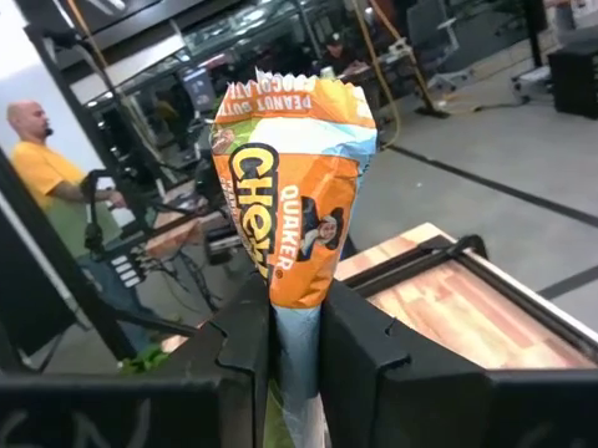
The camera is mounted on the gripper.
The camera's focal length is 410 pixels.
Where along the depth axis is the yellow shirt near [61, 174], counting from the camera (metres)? 2.02 m
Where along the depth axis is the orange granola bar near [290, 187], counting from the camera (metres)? 0.08 m
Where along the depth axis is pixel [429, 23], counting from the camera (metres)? 4.78 m
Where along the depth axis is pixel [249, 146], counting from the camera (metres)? 0.08 m
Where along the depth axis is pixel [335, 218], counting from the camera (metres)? 0.08 m
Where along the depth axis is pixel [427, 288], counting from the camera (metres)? 0.86 m
